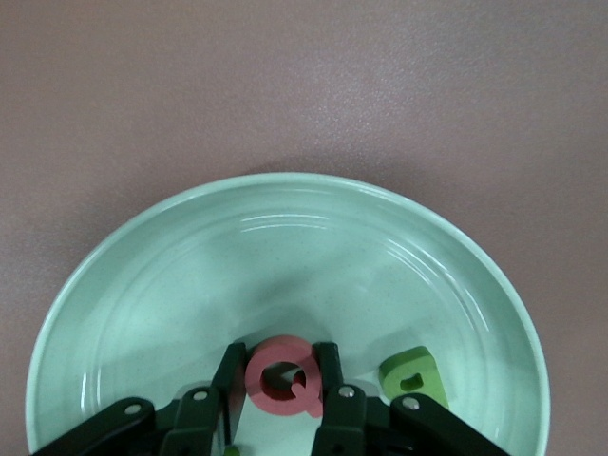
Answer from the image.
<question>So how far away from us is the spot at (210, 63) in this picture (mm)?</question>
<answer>140 millimeters</answer>
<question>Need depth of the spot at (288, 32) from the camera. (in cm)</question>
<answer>13.9 centimeters</answer>
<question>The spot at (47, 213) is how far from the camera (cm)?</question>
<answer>15.0 centimeters</answer>
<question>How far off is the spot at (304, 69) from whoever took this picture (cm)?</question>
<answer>14.1 centimeters</answer>
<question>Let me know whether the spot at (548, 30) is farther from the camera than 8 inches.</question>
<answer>no</answer>
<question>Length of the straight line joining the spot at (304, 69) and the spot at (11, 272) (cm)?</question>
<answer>14.8 centimeters</answer>
